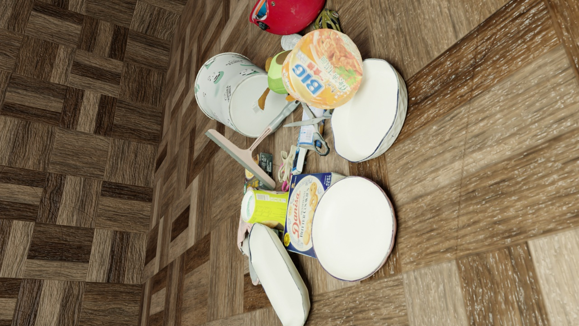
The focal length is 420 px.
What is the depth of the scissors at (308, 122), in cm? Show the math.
Opposite edges: (304, 102), (304, 148)
True size parallel to the image plane ~ 10.6 cm
Apparent size = 148 - 102 = 46 px
Depth = focal length * true size / apparent size = 420 * 10.6 / 46 = 96.8 cm
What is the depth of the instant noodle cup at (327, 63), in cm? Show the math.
Opposite edges: (281, 70), (363, 70)
True size parallel to the image plane ~ 16.4 cm
Apparent size = 363 - 281 = 82 px
Depth = focal length * true size / apparent size = 420 * 16.4 / 82 = 84.0 cm
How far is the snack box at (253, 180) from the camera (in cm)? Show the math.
Opposite edges: (259, 153), (259, 189)
True size parallel to the image plane ~ 11.0 cm
Apparent size = 189 - 153 = 36 px
Depth = focal length * true size / apparent size = 420 * 11.0 / 36 = 128.3 cm
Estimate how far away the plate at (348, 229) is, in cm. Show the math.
Opposite edges: (351, 176), (351, 281)
True size parallel to the image plane ~ 19.4 cm
Apparent size = 281 - 176 = 105 px
Depth = focal length * true size / apparent size = 420 * 19.4 / 105 = 77.6 cm
